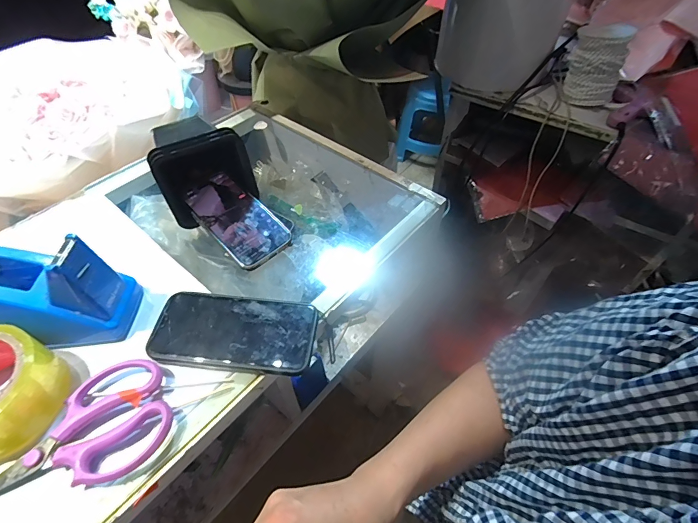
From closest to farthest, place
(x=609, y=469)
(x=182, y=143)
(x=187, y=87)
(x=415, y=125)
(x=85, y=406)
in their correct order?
1. (x=609, y=469)
2. (x=85, y=406)
3. (x=182, y=143)
4. (x=187, y=87)
5. (x=415, y=125)

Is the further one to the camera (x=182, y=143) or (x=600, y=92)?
(x=600, y=92)

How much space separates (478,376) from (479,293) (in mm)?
773

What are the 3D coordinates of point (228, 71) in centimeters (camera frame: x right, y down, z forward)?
(-41.3, -65.1, 127.7)

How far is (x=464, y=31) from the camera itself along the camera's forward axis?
81.7 cm

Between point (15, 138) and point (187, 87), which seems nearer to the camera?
point (15, 138)

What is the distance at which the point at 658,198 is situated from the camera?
25.28 inches

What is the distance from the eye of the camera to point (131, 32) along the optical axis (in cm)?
115.6

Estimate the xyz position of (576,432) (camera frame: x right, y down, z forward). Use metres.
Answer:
(0.132, 0.099, 0.217)

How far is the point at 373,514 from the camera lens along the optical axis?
0.260 meters

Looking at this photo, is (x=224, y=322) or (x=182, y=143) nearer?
(x=224, y=322)

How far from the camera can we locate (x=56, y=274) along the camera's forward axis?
12.39 inches

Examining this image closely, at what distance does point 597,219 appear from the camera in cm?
82.3

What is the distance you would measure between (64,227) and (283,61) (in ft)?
1.561

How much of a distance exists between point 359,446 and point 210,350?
0.800 m

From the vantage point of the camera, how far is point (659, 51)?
0.709m

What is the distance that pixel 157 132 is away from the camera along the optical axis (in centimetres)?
50.6

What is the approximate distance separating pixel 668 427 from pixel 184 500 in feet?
1.549

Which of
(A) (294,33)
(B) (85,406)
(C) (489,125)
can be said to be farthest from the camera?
(C) (489,125)

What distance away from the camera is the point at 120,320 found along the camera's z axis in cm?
37.7

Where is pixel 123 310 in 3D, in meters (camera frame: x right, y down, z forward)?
(-0.231, 0.051, 0.385)

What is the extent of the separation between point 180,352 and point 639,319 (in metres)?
0.364

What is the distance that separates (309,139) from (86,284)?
0.381m
